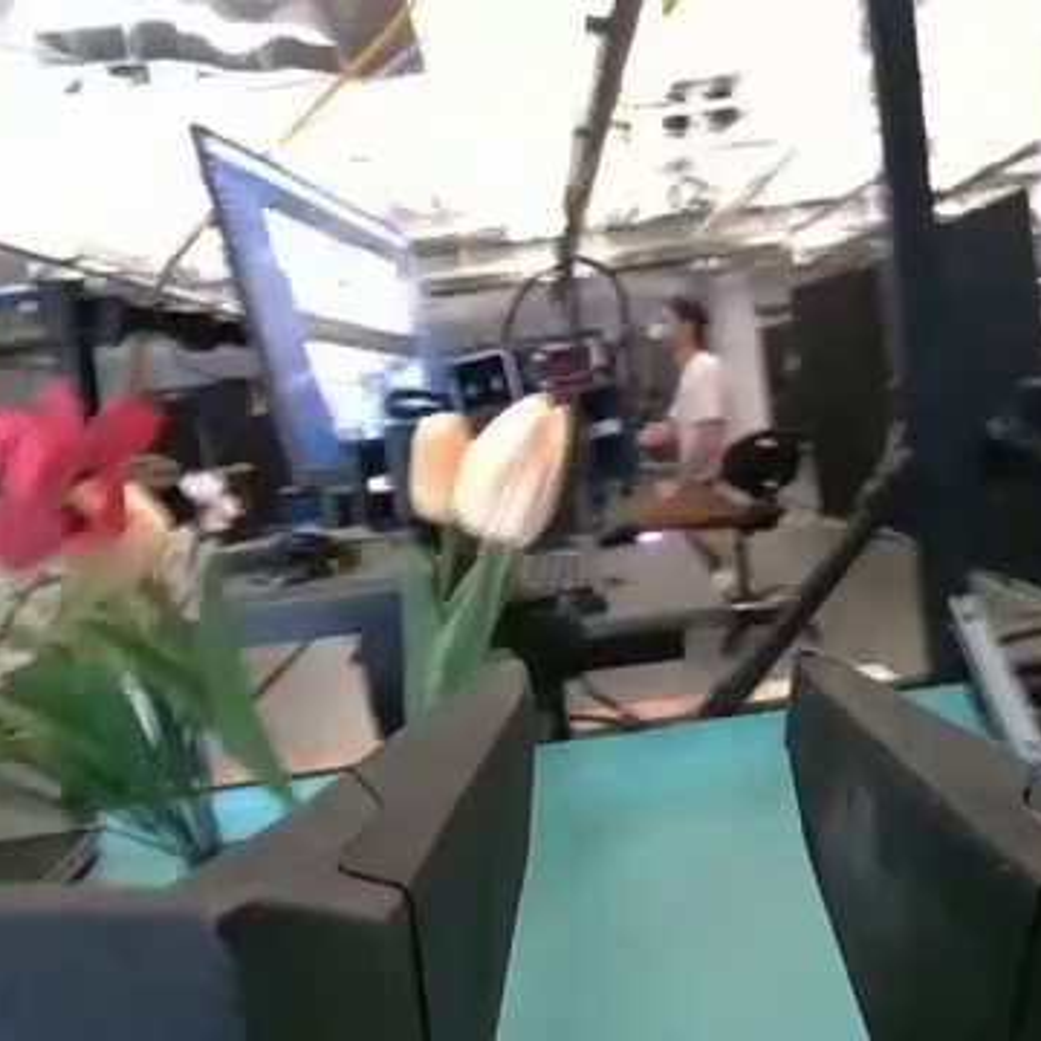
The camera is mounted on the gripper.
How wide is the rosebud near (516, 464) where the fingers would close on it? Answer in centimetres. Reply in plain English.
Best guess: 3.1 centimetres.

